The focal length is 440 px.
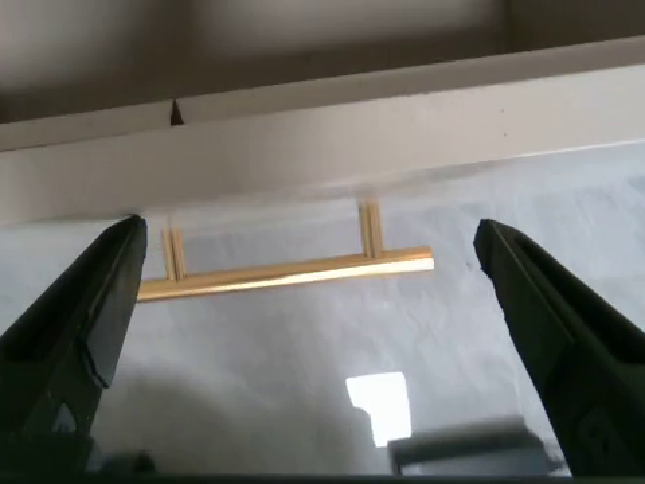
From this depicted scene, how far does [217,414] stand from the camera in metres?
0.28

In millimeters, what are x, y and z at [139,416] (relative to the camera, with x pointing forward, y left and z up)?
(280, 121, -115)

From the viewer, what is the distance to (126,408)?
0.28 metres

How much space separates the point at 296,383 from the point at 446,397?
0.10 m

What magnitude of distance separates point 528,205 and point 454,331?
9.1cm

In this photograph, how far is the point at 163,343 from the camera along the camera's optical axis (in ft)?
0.92

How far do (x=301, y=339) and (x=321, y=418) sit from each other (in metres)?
0.05

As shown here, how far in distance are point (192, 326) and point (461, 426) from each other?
0.19 m

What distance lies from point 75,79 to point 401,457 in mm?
319

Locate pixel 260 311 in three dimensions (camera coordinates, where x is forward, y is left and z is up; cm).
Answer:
(28.2, 4.1, -4.5)

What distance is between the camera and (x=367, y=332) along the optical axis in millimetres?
287

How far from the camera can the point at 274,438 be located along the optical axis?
0.29 m

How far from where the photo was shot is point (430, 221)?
28.3 cm

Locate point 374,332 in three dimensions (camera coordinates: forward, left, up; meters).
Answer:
(0.287, -0.033, -0.058)

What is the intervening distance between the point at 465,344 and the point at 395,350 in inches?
1.76

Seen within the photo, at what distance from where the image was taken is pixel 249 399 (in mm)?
285

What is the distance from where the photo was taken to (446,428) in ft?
0.96

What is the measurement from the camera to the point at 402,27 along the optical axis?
272mm
